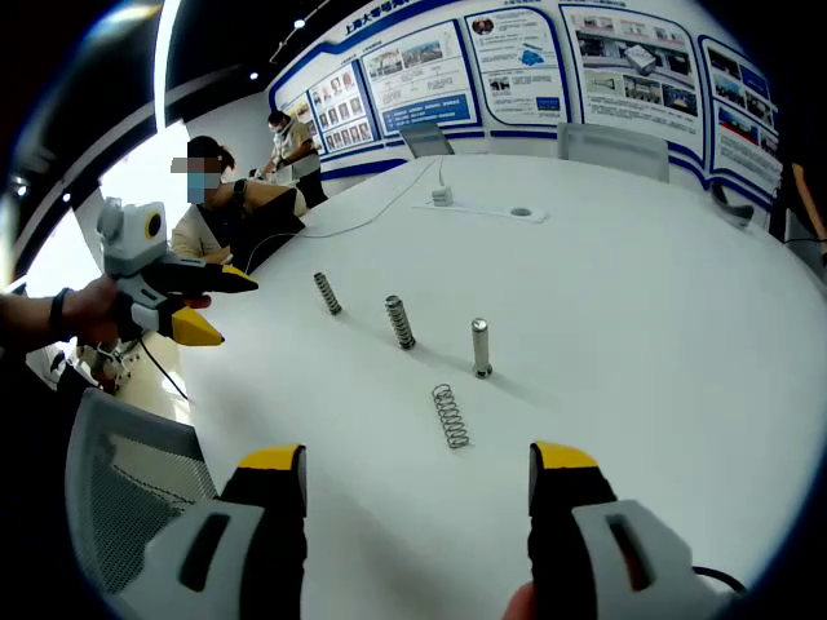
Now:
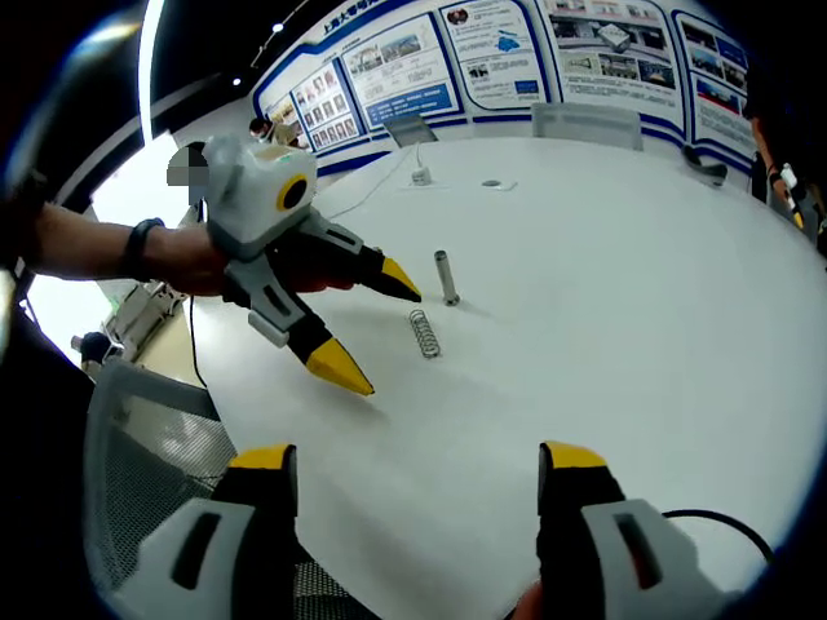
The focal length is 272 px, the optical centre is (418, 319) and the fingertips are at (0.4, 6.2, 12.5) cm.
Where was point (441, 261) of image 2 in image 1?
[480, 333]
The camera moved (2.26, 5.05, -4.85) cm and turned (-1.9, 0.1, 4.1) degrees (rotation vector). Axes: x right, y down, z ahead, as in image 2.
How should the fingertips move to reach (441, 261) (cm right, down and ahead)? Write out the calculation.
Same point in image 1: (480, 333)
Lens distortion: small
Without the rotation = (480, 333) rotated by (1.9, -0.1, -4.1) degrees = (480, 320)
Parallax in y = 320 − 261 = 59 px
Pixels from centre = 320 − 319 = 1 px
Depth = (focal length × move down − pixels from centre × move ahead) ÷ parallax = (272 × 5.05 − 1 × (-4.85)) ÷ 59 = (1373.6 − (-4.85)) ÷ 59 = 1378.45 ÷ 59 = 23.4 cm
Right of the camera = (x − centre x) × depth ÷ focal length = (441 − 418) × 23.4 ÷ 272 = 2.0 cm
Down from the camera = (y − centre y) × depth ÷ focal length = (261 − 319) × 23.4 ÷ 272 = -5.0 cm
From the fingertips = (right, down, depth) − fingertips = (2.0, -5.0, 23.4) − (0.4, 6.2, 12.5) = (1.6, -11.2, 10.9) cm
If I closed now, would that point be between the fingertips? no
